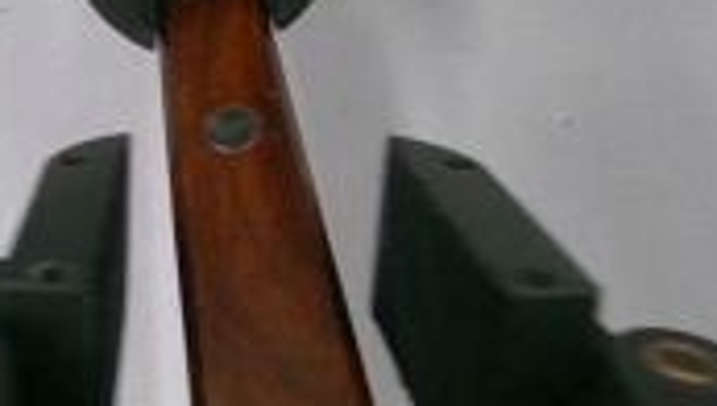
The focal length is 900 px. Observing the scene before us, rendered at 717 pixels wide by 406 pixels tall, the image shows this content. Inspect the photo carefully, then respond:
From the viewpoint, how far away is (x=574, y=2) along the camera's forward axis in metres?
0.175

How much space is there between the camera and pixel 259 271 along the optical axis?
0.084 metres

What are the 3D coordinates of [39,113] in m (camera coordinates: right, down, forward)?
(-0.058, -0.016, 0.157)

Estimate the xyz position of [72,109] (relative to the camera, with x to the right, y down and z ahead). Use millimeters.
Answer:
(-52, -17, 158)

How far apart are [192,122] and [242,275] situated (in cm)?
2.0

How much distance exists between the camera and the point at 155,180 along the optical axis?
15.4cm

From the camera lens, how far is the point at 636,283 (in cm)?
15.7

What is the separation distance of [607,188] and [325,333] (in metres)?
0.093

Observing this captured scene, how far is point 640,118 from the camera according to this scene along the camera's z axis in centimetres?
16.7

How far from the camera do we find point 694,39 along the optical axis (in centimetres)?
17.4

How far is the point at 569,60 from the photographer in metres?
0.170

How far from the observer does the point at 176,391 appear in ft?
0.466

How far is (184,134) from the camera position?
0.305 ft

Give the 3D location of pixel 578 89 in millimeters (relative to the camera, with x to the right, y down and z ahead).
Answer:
(37, -20, 168)
